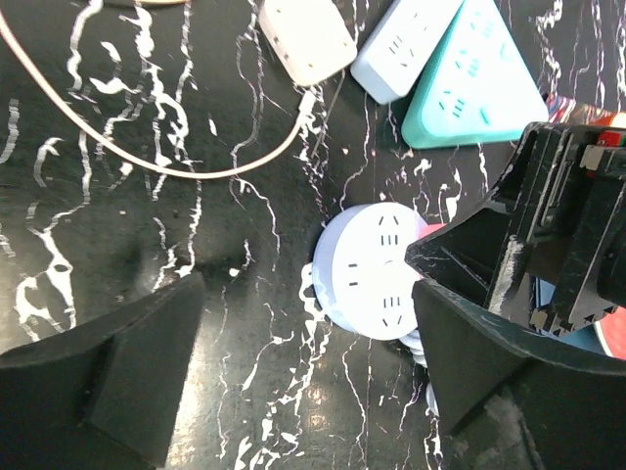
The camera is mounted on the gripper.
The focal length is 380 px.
- Imagine a barrier running down the left edge of the frame. Which would be nearer to it sideways, the plug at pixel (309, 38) or the socket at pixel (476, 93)?
- The plug.
- Going left to right through the image, is the socket the first of the plug and the socket you would count?
- No.
